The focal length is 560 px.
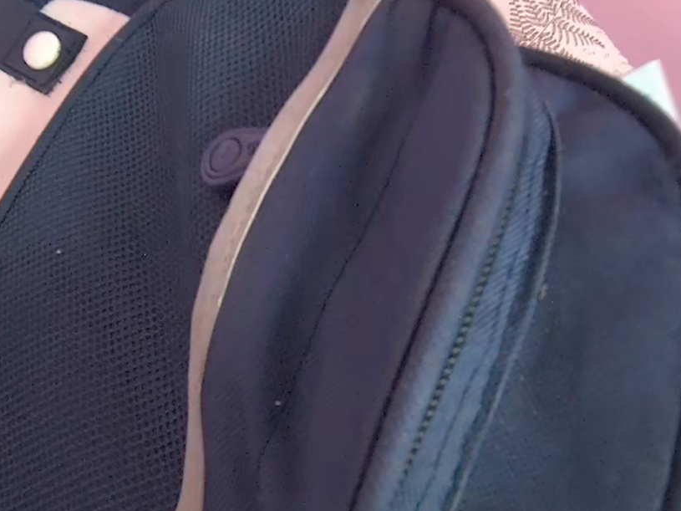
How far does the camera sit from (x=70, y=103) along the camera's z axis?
189mm

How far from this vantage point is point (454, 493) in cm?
8.6

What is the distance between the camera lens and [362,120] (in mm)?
119

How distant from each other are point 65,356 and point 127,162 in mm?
58

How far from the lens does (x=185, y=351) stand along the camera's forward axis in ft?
0.479

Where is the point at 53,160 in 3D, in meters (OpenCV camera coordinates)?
(-0.093, -0.028, 0.182)

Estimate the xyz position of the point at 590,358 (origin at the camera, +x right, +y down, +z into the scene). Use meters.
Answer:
(0.040, 0.016, 0.090)

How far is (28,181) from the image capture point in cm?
18.1

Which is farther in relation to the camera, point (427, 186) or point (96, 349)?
point (96, 349)

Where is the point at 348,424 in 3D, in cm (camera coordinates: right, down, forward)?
(0.1, 2.6, 8.8)

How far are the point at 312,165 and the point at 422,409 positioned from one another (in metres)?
0.058

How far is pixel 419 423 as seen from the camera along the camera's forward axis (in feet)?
0.268

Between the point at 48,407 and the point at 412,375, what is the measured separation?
0.118 meters

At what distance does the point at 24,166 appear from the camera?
18.3 centimetres

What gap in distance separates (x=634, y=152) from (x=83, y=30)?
226 mm

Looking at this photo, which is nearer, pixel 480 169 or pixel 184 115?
pixel 480 169

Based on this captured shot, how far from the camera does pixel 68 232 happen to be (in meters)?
0.171

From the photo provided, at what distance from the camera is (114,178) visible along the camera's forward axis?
0.569 ft

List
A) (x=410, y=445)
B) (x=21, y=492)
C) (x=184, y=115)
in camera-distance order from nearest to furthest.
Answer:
(x=410, y=445)
(x=21, y=492)
(x=184, y=115)

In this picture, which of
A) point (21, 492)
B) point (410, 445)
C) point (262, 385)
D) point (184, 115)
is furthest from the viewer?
point (184, 115)

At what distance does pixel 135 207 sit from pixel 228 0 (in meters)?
0.064

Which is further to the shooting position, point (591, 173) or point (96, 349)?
point (96, 349)

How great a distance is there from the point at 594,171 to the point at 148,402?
117 millimetres
